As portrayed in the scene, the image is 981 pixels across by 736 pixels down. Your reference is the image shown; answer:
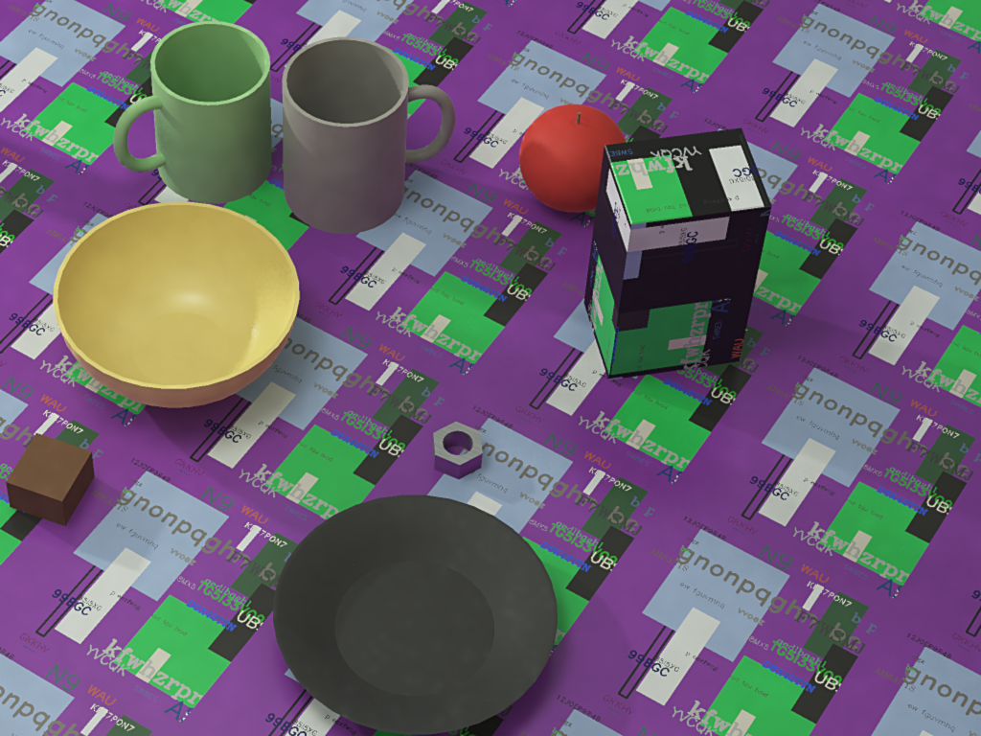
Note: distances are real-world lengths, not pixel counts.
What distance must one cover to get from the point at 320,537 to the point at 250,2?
52.9 cm

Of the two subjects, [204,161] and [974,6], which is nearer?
[204,161]

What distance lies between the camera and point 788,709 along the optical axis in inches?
64.50

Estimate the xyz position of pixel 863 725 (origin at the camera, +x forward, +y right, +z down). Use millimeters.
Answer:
(1634, 238, 228)

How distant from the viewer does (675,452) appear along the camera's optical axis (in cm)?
176.1

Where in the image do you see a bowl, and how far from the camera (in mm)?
(176,303), 1813 mm

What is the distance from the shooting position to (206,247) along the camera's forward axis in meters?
1.810

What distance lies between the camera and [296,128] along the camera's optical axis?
1.805 meters

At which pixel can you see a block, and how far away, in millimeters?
[50, 479], 1684 millimeters

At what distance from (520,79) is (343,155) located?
227 millimetres

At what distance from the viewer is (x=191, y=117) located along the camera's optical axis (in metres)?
1.812

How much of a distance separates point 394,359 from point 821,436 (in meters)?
0.303

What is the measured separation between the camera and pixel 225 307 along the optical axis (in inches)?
71.28

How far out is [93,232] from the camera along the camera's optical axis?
1.771 meters

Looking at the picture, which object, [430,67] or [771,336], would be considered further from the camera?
[430,67]

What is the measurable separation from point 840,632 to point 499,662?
0.227 metres

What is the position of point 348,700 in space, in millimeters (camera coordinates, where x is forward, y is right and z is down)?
(1607, -89, 208)

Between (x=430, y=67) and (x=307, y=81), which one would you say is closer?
(x=307, y=81)

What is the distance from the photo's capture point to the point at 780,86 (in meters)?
1.989
